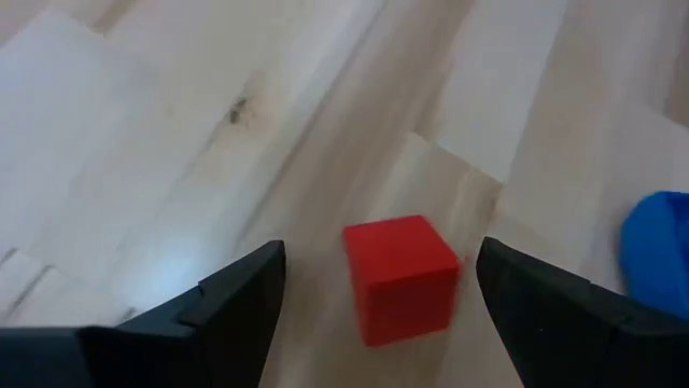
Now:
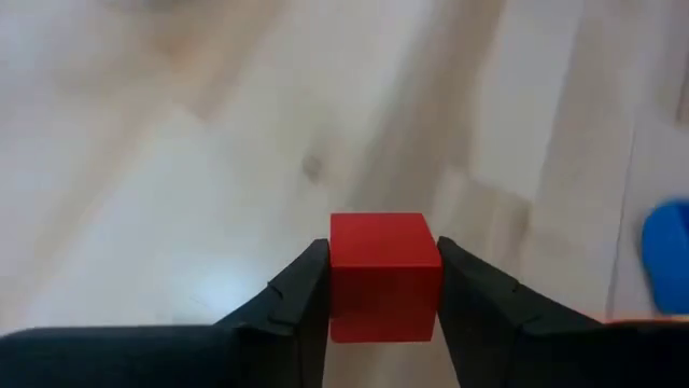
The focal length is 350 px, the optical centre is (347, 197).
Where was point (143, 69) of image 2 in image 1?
out of view
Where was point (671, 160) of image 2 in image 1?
[656, 150]
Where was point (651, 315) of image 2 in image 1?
hidden
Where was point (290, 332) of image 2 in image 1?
on the gripper
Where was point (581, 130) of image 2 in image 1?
[565, 107]
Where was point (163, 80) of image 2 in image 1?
out of view
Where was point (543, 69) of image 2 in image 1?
[528, 34]
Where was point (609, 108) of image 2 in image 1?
[596, 87]
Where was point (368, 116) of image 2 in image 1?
[318, 60]
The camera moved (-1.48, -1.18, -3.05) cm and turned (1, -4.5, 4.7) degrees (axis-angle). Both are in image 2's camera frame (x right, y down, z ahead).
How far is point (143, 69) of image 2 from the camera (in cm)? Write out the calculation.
Match in image 1: out of view, so can't triangulate
Depth ≈ 16.1 cm
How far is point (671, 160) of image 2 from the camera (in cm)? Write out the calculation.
Match in image 1: (656, 150)
Lens distortion: small
Without the rotation = (656, 150) rotated by (-1, 4.5, -4.7) degrees = (702, 125)
Shift in y = 125 − 160 = -35 px
Pixels from centre = 125 − 197 = -72 px
Depth = (focal length × move down − pixels from centre × move ahead) / shift = (350 × (-1.18) − (-72) × (-3.05)) / (-35) = (-413 − 219.6) / (-35) = -632.6 / (-35) = 18.1 cm
